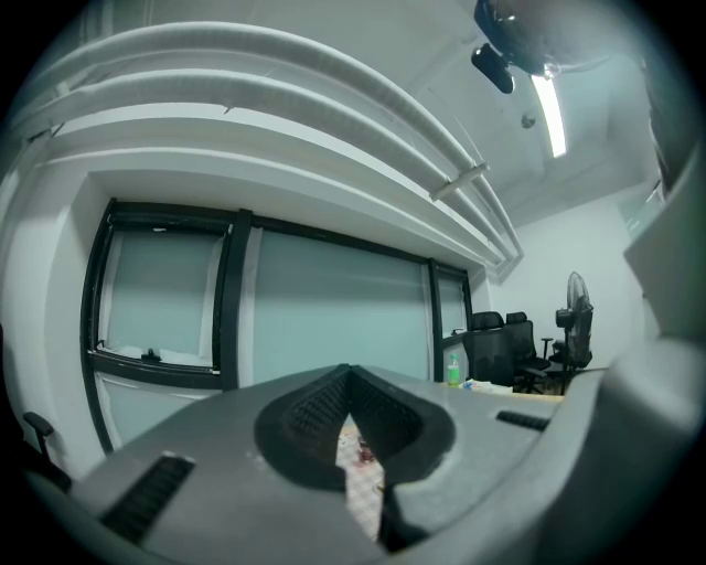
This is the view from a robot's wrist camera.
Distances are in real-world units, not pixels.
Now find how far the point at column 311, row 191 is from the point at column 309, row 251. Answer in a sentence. It's about 1.3 ft.
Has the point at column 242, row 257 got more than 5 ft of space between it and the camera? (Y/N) N
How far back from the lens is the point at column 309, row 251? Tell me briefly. Approximately 3.5 ft.
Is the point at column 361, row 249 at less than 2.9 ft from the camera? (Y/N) N
